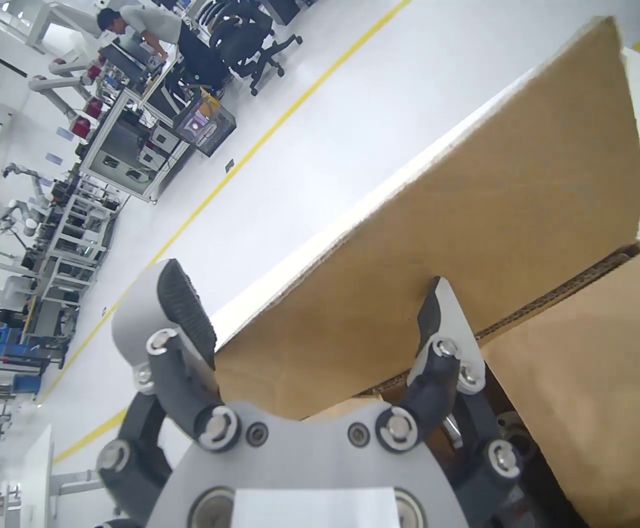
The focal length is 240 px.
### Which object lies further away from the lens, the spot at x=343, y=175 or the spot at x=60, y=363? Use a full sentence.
As for the spot at x=343, y=175 and the spot at x=60, y=363, the farther away is the spot at x=60, y=363.

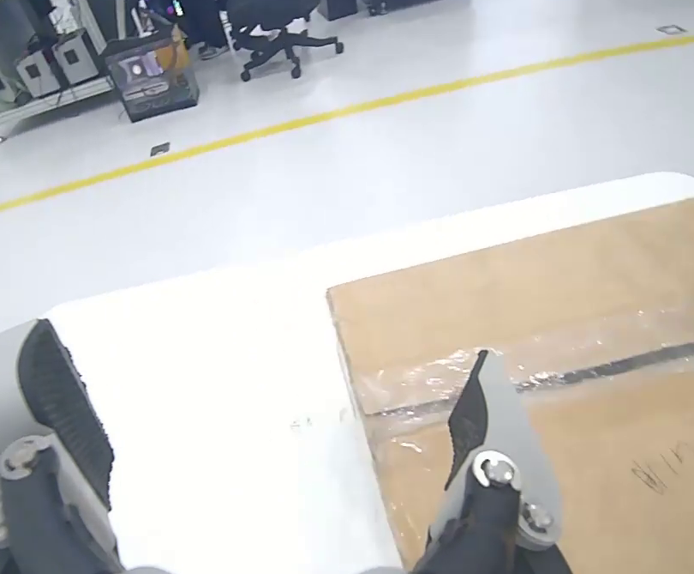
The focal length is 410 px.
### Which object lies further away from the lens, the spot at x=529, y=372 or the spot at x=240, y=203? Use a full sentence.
As for the spot at x=529, y=372 and the spot at x=240, y=203, the farther away is the spot at x=240, y=203.

